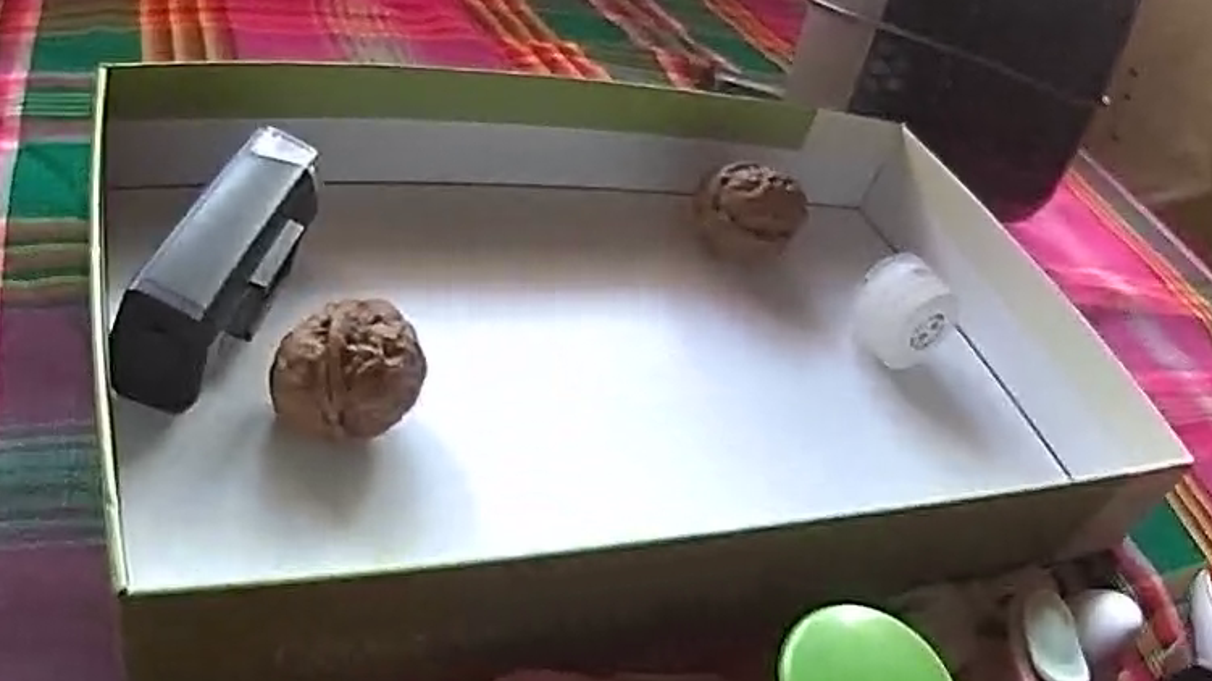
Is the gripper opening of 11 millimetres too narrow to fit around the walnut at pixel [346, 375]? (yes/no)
Yes

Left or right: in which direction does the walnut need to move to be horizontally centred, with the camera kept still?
right

